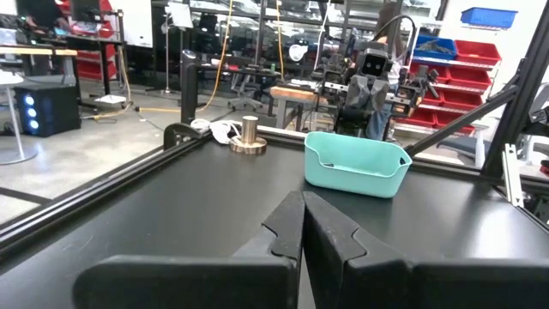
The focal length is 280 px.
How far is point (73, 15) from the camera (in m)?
4.006
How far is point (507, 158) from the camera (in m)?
0.750
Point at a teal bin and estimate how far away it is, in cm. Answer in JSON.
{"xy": [372, 160], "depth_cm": 71.8}
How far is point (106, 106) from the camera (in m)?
4.341
